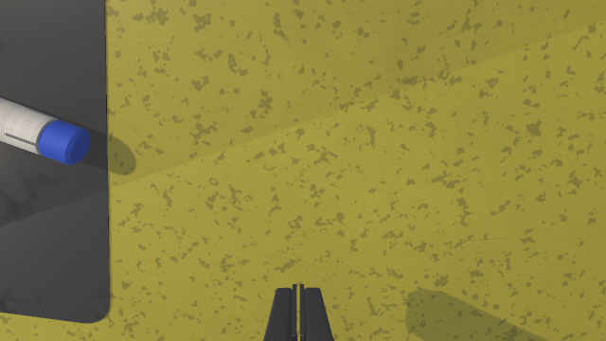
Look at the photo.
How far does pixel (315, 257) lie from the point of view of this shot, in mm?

I'd estimate 125 mm.

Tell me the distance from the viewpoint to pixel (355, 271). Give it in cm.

About 12.7 cm from the camera.

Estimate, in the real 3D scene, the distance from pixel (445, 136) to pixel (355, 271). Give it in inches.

It's about 2.2 in.

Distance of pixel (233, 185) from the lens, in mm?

I'd say 116 mm.

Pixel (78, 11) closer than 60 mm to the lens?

Nope.

